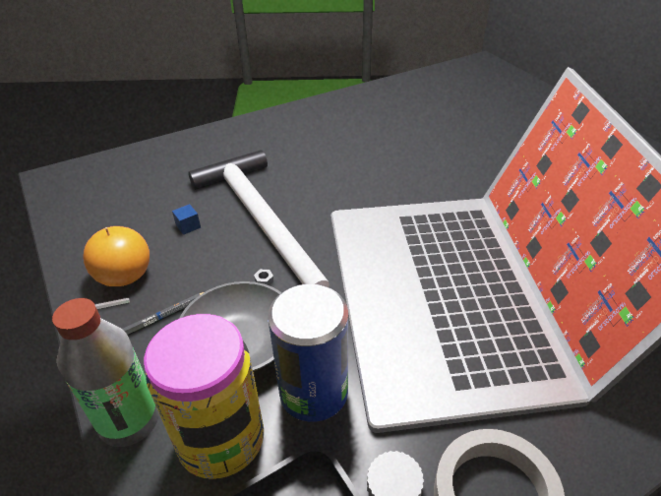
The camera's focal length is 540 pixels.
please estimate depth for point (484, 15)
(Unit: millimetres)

2636

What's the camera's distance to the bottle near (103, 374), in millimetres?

426

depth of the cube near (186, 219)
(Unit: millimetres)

695

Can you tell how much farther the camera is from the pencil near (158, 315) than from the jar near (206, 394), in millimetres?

208

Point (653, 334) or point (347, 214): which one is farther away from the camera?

point (347, 214)

